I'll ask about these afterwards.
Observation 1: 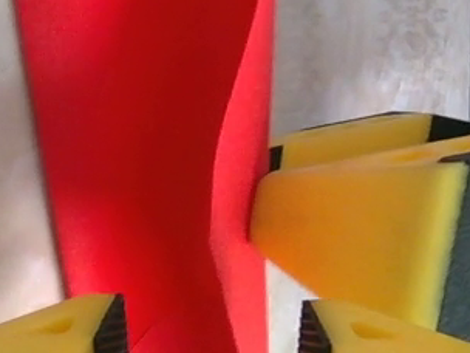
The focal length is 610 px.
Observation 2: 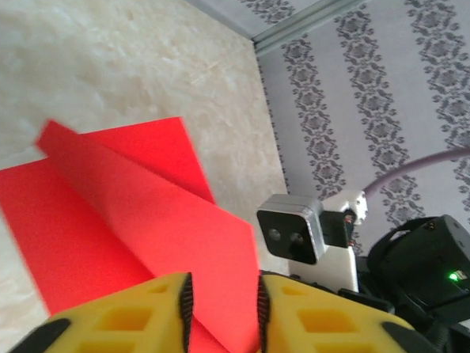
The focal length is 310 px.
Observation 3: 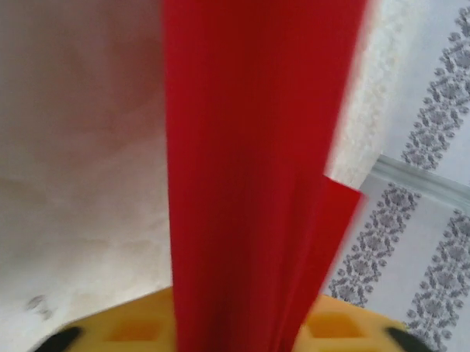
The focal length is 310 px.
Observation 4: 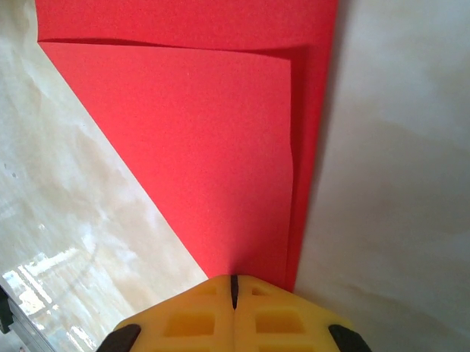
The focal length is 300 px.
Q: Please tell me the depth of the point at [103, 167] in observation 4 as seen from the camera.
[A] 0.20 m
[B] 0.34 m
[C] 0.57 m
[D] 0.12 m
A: [D] 0.12 m
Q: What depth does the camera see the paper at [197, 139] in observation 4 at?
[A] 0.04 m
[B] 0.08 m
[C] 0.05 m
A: [B] 0.08 m
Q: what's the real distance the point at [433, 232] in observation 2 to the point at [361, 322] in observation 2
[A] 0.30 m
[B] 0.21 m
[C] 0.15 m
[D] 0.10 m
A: [B] 0.21 m
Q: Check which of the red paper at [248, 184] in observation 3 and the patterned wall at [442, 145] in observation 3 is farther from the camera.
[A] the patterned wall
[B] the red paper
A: [A] the patterned wall
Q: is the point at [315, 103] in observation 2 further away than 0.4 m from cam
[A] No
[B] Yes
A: [B] Yes
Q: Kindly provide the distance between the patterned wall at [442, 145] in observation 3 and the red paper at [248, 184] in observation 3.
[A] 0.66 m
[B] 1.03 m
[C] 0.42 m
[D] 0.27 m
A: [A] 0.66 m
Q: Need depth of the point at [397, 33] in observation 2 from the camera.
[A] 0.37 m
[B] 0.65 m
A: [B] 0.65 m
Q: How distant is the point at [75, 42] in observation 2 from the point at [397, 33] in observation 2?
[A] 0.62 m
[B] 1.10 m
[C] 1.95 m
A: [A] 0.62 m
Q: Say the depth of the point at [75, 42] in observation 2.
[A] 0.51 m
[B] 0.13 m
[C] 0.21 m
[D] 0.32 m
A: [D] 0.32 m
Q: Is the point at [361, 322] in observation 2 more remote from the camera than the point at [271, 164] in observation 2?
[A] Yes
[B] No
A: [B] No
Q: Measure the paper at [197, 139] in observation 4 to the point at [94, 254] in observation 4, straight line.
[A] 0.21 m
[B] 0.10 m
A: [B] 0.10 m
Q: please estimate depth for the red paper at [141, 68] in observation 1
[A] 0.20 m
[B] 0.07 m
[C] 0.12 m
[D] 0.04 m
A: [C] 0.12 m
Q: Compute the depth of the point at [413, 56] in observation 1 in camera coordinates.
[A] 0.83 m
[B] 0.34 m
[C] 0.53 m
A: [B] 0.34 m
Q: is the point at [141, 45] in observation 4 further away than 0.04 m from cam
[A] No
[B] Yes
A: [B] Yes
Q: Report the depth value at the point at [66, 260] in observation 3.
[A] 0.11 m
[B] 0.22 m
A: [A] 0.11 m
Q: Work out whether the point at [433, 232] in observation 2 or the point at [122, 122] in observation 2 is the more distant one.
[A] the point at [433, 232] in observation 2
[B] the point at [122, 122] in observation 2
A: [B] the point at [122, 122] in observation 2
